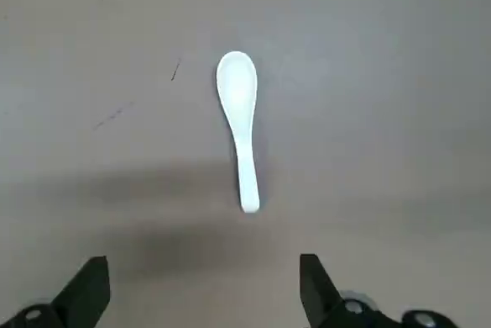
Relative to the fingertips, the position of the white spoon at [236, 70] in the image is higher.
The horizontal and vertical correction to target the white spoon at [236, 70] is 18 millimetres to the right and 104 millimetres up.
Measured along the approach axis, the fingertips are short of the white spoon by 150 millimetres.
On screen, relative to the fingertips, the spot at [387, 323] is lower.
